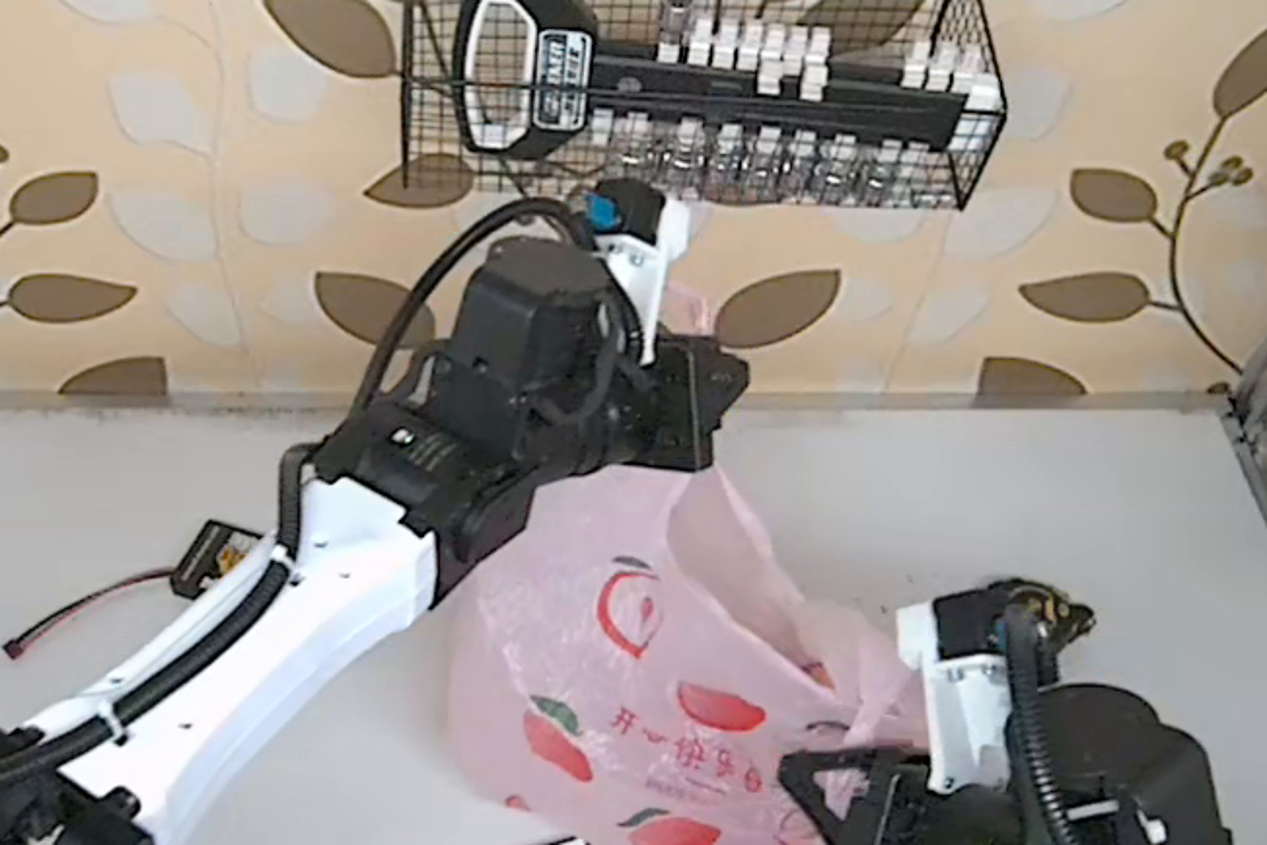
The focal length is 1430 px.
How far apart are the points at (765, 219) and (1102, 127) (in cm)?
25.2
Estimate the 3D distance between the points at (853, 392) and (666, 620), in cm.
49.5
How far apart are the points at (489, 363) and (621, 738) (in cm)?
31.0
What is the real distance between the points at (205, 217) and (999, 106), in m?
0.592
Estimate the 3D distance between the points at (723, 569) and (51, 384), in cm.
68.7
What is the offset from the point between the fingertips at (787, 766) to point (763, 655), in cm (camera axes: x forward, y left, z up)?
5.4, 0.2, 5.3
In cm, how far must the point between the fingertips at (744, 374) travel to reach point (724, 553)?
11.0
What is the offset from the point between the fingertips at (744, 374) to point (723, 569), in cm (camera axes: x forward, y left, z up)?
4.2, 0.5, -11.1
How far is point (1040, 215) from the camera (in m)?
1.114
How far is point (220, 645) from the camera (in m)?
0.541
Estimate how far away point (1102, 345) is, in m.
1.221
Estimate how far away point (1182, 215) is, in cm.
111.8
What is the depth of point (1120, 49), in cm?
99.8
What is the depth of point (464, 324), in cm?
63.7
